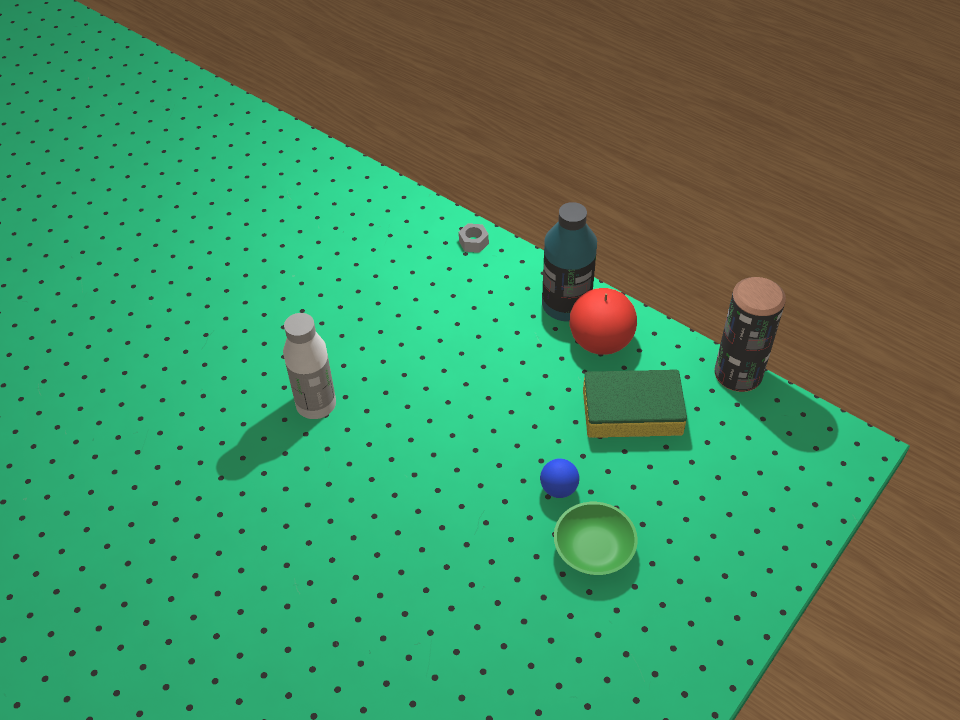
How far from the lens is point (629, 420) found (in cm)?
115.6

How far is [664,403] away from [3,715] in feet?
2.299

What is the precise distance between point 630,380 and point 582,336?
7.4cm

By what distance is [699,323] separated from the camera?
2.307 meters

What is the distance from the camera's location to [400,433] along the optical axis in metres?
1.188

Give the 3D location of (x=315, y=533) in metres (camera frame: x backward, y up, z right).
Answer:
(-1.112, -0.174, -0.165)

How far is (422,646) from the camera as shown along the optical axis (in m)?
1.035

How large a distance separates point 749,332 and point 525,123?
5.534ft

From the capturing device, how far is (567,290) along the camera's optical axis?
4.079 ft

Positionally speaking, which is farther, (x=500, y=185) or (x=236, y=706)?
(x=500, y=185)

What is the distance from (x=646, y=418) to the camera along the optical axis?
1156 mm

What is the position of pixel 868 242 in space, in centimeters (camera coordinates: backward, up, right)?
(-244.9, 25.9, 85.6)

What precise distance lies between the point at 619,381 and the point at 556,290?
0.134 meters

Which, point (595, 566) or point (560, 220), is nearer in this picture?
point (595, 566)

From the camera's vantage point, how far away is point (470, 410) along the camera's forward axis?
1206 mm

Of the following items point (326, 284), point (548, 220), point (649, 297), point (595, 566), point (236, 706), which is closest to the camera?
point (236, 706)

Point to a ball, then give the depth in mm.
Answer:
(559, 478), 1106 mm

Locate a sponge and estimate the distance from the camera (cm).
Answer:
[634, 403], 116.9 cm

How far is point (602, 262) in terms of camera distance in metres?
2.422
